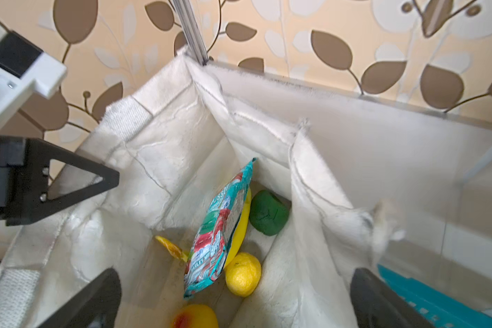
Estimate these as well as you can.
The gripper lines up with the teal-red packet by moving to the left.
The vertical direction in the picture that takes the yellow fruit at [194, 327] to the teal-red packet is up.
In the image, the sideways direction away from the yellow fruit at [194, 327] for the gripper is right.
